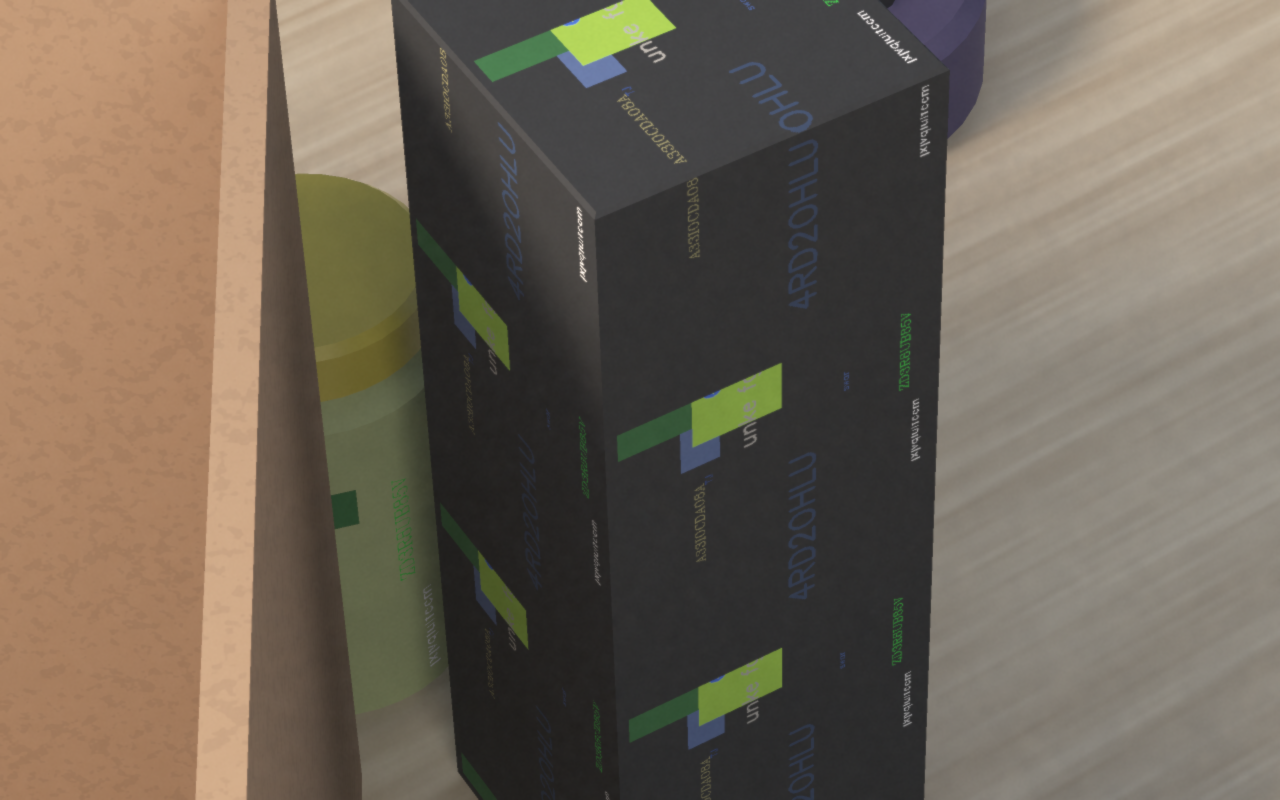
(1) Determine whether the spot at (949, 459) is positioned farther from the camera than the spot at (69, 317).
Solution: yes
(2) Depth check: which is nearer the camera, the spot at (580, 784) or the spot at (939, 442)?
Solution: spot at (580, 784)
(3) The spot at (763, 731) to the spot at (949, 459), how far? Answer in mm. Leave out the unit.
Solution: 154
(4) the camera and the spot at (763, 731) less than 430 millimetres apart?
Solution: no
